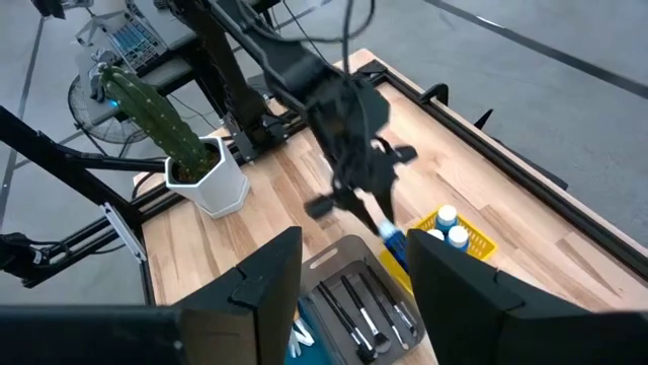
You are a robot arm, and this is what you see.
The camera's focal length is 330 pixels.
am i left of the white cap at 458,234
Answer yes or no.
Yes
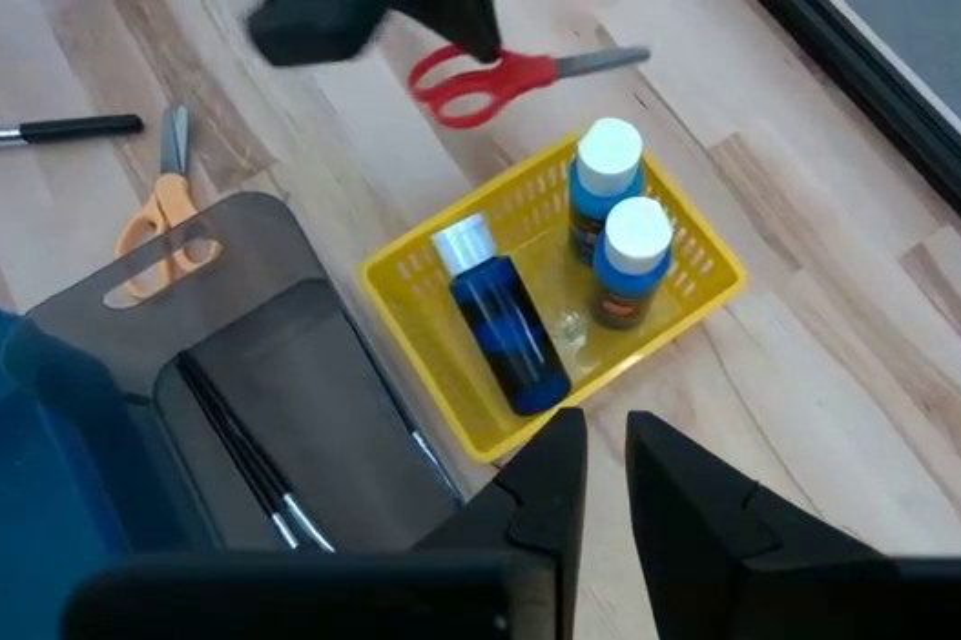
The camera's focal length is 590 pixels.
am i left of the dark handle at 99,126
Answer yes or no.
No
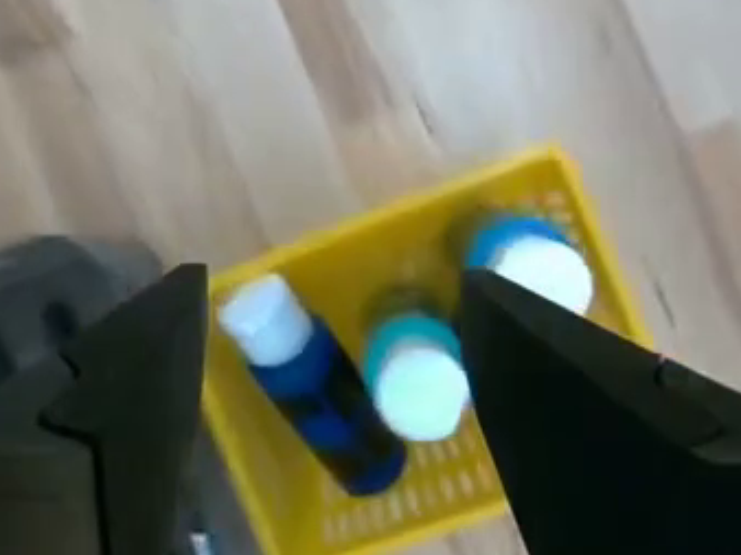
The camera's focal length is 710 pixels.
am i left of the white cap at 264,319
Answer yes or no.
No
